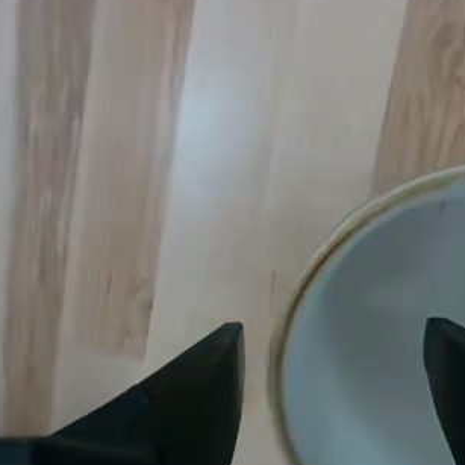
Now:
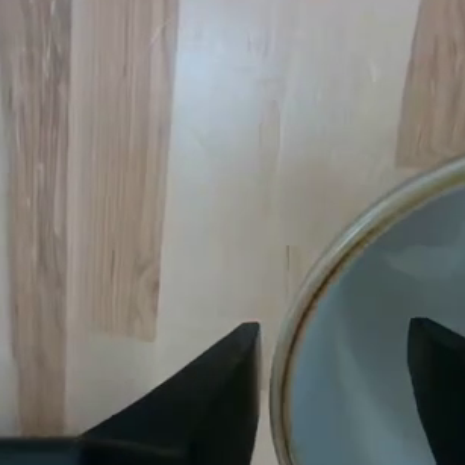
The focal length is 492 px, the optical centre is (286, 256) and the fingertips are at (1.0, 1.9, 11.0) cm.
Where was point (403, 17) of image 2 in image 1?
[380, 77]
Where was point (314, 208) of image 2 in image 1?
[297, 238]
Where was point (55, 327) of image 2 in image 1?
[47, 342]
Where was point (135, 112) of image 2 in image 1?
[140, 148]
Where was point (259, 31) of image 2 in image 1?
[257, 85]
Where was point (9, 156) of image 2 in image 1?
[20, 183]
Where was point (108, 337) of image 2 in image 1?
[98, 352]
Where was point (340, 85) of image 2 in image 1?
[324, 133]
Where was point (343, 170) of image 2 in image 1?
[324, 206]
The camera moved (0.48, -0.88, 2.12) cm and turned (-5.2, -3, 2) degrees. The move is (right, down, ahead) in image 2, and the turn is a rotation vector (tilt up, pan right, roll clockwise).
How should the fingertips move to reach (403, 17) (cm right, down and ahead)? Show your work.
In image 1: (380, 77)
Lens distortion: small
Corrected for the turn = (380, 77) rotated by (5.2, 3, -2) degrees = (404, 18)
Parallax in x = 404 − 403 = 1 px, too small to triangulate
Estimated depth ≈ 17.7 cm
Right of the camera = (x − centre x) × depth / focal length = (403 − 286) × 17.7 / 492 = 4.2 cm
Down from the camera = (y − centre y) × depth / focal length = (17 − 256) × 17.7 / 492 = -8.6 cm
From the fingertips = (right, down, depth) − fingertips = (4.2, -8.6, 17.7) − (1.0, 1.9, 11.0) = (3.2, -10.5, 6.7) cm
Between the fingers? no
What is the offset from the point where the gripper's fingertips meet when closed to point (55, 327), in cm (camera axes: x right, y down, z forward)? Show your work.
In image 1: (47, 342)
Lens distortion: small
Corrected for the turn = (47, 342) rotated by (5.2, 3, -2) degrees = (83, 303)
Parallax in x = 83 − 55 = 28 px
Pixels from centre = 83 − 286 = -203 px
Depth = (focal length × move right − pixels from centre × move ahead) / parallax = (492 × 0.48 − (-203) × 2.12) / 28 = (236.16 − (-430.36)) / 28 = 666.52 / 28 = 23.8 cm
Right of the camera = (x − centre x) × depth / focal length = (55 − 286) × 23.8 / 492 = -11.2 cm
Down from the camera = (y − centre y) × depth / focal length = (327 − 256) × 23.8 / 492 = 3.4 cm
From the fingertips = (right, down, depth) − fingertips = (-11.2, 3.4, 23.8) − (1.0, 1.9, 11.0) = (-12.2, 1.5, 12.8) cm
Between the fingers? no
